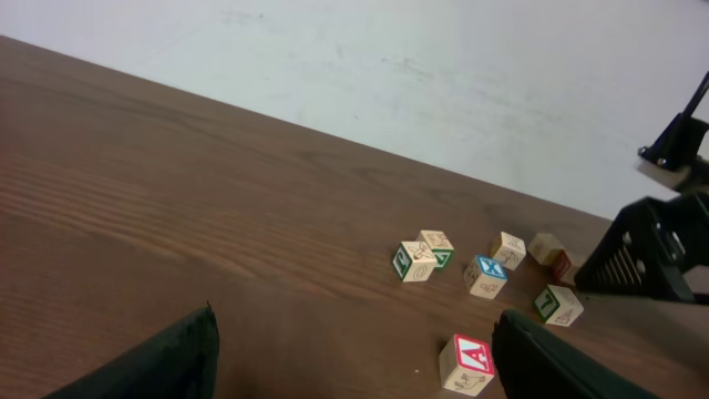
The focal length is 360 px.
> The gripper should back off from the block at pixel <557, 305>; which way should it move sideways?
Left.
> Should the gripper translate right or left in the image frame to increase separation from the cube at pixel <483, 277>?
Left.
